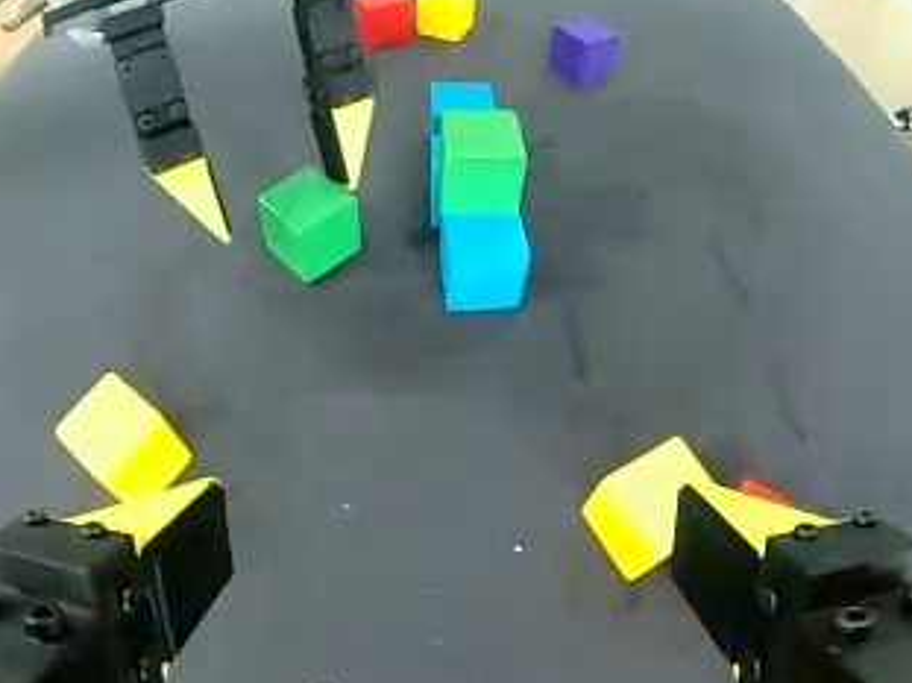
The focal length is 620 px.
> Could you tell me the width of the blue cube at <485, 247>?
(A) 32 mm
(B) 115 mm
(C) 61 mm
(A)
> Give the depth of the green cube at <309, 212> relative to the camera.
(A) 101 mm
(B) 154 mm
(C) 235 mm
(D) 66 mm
(C)
